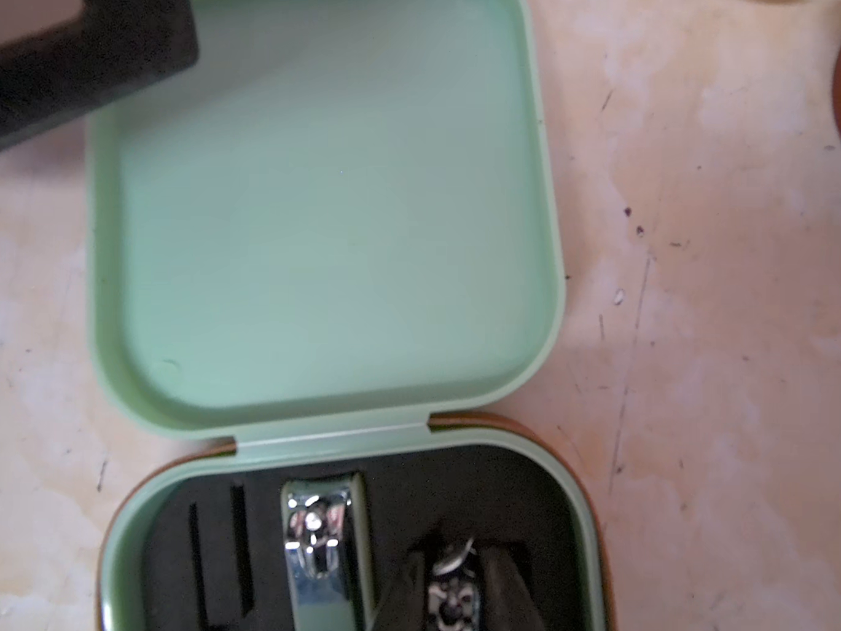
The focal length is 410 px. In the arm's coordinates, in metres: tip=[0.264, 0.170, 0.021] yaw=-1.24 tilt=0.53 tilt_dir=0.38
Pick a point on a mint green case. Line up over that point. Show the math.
Mint green case: pixel (326, 201)
Going straight down, the gripper lands at: (448, 590)
Gap right in the image ≈ -0.034 m
Gap up in the image ≈ 0.089 m
Image right, in the arm's axes = (cos(yaw), sin(yaw)) = (cos(-1.24), sin(-1.24)) = (0.325, -0.946)
Image up, in the arm's axes = (-sin(yaw), cos(yaw)) = (0.946, 0.325)
Move = gap right · image right + gap up · image up = -0.034 · (0.325, -0.946) + 0.089 · (0.946, 0.325) = (0.073, 0.061) m
Goal = tip + move = (0.264, 0.170) + (0.073, 0.061) = (0.337, 0.231) m
Length of the move = √(0.073² + 0.061²) = 0.095 m
Lined up to begin with (within 0.02 m)? 0.095 ≥ 0.02, so no
